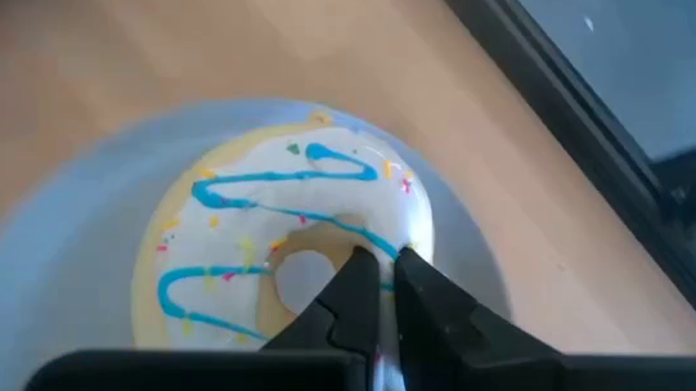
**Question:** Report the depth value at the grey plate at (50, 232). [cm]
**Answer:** About 14.4cm from the camera.

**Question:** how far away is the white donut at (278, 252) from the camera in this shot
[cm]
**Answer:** Approximately 10.2cm.

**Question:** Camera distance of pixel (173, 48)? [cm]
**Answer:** Close to 18.2cm.

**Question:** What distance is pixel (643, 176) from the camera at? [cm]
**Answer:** About 24.0cm from the camera.

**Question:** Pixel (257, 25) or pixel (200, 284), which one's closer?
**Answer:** Pixel (200, 284) is nearer.

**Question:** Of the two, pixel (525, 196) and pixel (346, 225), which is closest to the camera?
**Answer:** Pixel (346, 225), by the look of it.

